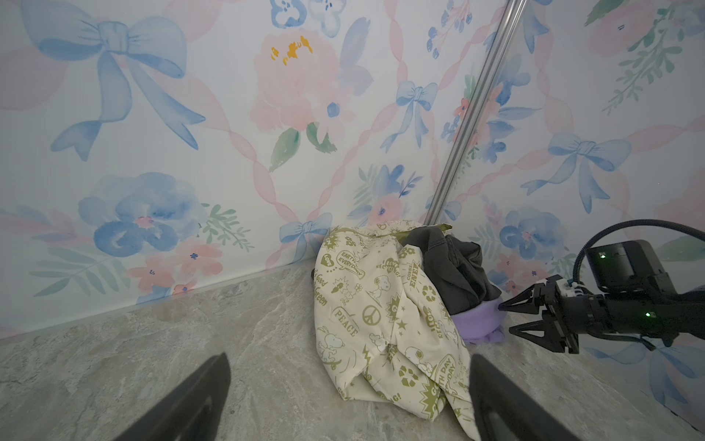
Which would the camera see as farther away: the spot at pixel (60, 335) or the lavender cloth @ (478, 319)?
Farther: the lavender cloth @ (478, 319)
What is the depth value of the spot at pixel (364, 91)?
Roughly 52.1 cm from the viewpoint.
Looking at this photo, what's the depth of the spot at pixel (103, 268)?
It's roughly 39.0 cm from the lens.
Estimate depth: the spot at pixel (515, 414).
Looks like 6.7 cm.
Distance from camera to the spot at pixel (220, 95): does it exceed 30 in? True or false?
false
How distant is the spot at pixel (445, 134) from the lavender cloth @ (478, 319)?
Somewhere around 50.9 cm.
